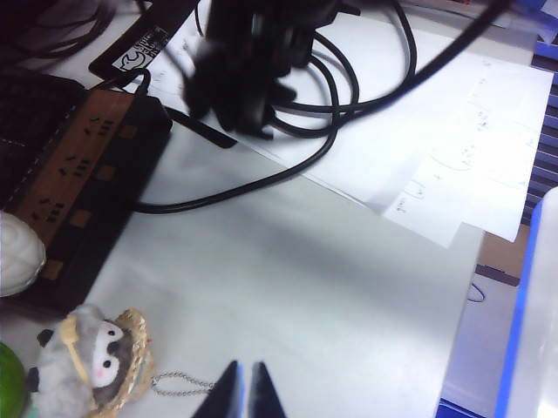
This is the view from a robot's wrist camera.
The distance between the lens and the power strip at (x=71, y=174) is 0.32 metres.
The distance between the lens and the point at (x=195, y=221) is 0.34 metres.
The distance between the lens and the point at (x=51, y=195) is 0.31 metres.
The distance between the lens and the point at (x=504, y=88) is 0.39 metres.
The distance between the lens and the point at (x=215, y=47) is 0.22 metres.
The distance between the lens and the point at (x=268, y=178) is 0.35 metres.
